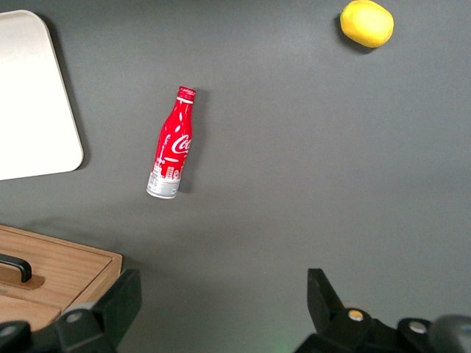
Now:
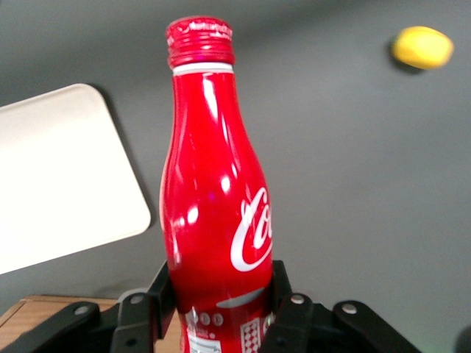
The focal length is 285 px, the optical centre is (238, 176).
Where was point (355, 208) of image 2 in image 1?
[285, 181]
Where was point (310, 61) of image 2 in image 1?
[254, 23]
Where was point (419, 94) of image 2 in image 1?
[362, 73]
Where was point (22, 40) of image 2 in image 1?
out of view
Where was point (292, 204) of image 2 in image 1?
[222, 167]
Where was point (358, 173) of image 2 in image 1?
[292, 146]
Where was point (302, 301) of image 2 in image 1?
on the gripper
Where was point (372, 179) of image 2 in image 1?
[305, 154]
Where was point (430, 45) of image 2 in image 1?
[371, 20]
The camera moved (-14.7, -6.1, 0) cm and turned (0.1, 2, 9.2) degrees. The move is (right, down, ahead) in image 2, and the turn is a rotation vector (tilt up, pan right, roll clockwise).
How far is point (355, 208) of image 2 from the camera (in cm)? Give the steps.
Same point in image 1: (285, 181)
Lens distortion: small
Corrected for the turn = (285, 181) rotated by (-0.1, -2, -9.2) degrees = (275, 175)
Parallax in x = 275 - 355 = -80 px
Pixels from centre = 275 - 238 = 37 px
Depth = (focal length * move right - pixels from centre * move ahead) / parallax = (285 * (-14.7) - 37 * 0) / (-80) = (-4189.5 - 0) / (-80) = -4189.5 / (-80) = 52.4 cm
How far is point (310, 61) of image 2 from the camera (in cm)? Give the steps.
Same point in image 1: (254, 23)
Lens distortion: small
Corrected for the turn = (254, 23) rotated by (-0.1, -2, -9.2) degrees = (219, 24)
Parallax in x = 219 - 310 = -91 px
Pixels from centre = 219 - 238 = -19 px
Depth = (focal length * move right - pixels from centre * move ahead) / parallax = (285 * (-14.7) - (-19) * 0) / (-91) = (-4189.5 - 0) / (-91) = -4189.5 / (-91) = 46.0 cm
